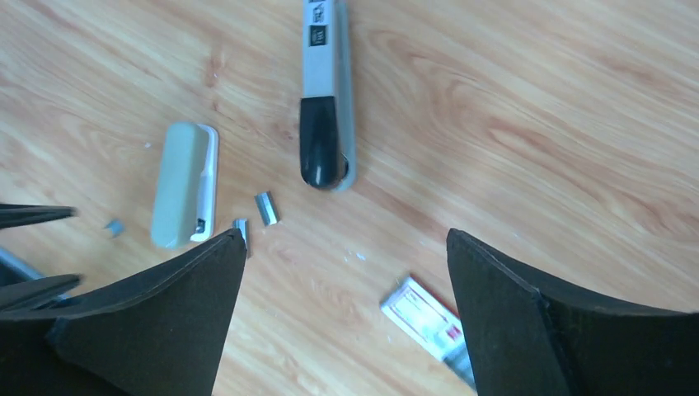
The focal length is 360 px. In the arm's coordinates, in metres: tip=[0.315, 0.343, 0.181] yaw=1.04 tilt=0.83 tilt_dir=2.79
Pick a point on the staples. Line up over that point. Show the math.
Staples: at (429, 326)
Spot straight below the gripper: (375, 204)
Error right in the picture ≈ 0.045 m
Error up in the picture ≈ -0.100 m
Picture right, in the arm's axes = (cos(yaw), sin(yaw)) = (cos(1.04), sin(1.04)) = (0.506, 0.862)
Picture up, in the arm's axes = (-sin(yaw), cos(yaw)) = (-0.862, 0.506)
Move = error right × picture right + error up × picture up = 0.045 × (0.506, 0.862) + (-0.100) × (-0.862, 0.506) = (0.109, -0.012) m
New position = tip + move = (0.315, 0.343) + (0.109, -0.012) = (0.424, 0.331) m
Length of the move = √(0.109² + (-0.012)²) = 0.110 m
Lined up before moving (within 0.02 m)? 0.110 ≥ 0.02, so no
